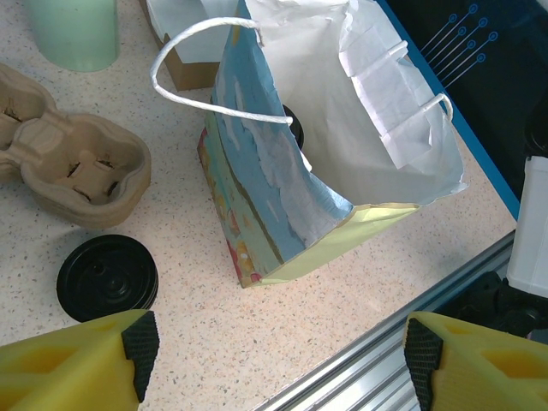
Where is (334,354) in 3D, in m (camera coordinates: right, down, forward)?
(0.079, 0.196, 0.435)

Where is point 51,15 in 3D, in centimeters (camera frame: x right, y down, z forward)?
(-25.8, -22.0, 38.4)

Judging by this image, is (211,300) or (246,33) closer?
(246,33)

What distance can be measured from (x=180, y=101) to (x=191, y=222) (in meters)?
0.27

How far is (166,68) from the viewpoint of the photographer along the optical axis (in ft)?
1.67

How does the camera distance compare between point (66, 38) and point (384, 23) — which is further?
point (66, 38)

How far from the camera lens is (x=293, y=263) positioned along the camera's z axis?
0.31m

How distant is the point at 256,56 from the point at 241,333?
1.029 feet

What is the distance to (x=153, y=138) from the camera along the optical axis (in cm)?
46.0

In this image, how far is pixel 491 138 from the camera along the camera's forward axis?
731 millimetres

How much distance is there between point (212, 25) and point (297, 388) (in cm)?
39.8

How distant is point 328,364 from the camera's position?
1.401 ft

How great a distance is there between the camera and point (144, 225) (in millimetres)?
412

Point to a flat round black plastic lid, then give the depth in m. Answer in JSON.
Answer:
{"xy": [107, 278], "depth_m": 0.339}

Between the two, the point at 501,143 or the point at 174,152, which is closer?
the point at 174,152

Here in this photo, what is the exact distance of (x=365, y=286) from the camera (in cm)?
49.1

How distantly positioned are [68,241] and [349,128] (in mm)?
336

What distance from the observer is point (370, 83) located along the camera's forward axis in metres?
0.31

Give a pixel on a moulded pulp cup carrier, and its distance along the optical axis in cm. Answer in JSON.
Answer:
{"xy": [81, 167], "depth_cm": 36.8}
